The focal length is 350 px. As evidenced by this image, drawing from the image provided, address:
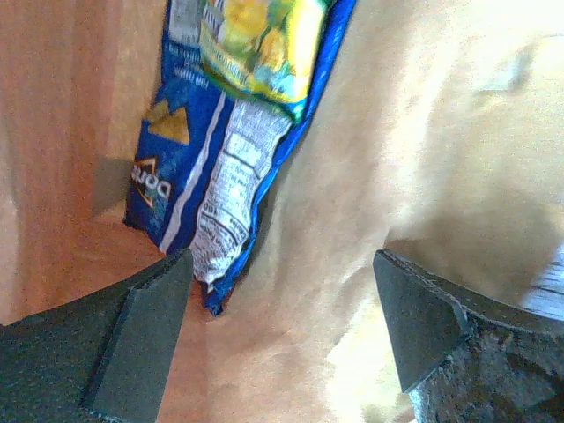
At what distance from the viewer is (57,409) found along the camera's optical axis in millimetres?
67

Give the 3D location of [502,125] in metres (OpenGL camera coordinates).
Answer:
(0.074, 0.030, -0.115)

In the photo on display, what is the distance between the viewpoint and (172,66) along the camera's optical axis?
263mm

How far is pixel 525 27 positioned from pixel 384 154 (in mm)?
67

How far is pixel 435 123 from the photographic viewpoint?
137 mm

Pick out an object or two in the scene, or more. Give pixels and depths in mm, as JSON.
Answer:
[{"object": "green-yellow pouch", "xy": [260, 44], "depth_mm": 202}]

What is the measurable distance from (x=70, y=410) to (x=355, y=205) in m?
0.137

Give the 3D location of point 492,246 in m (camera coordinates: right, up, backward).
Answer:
(0.070, -0.011, -0.116)

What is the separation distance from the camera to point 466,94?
12.6 cm

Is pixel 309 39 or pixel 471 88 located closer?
pixel 471 88

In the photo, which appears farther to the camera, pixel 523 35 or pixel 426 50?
pixel 426 50

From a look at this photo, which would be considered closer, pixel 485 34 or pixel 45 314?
pixel 45 314

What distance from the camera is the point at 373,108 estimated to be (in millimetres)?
166

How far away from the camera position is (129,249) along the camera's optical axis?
0.269 metres

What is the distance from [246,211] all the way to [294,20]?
0.119 meters

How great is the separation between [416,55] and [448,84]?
0.076 feet

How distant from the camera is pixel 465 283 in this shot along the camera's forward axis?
123mm

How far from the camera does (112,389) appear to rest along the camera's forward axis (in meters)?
0.083
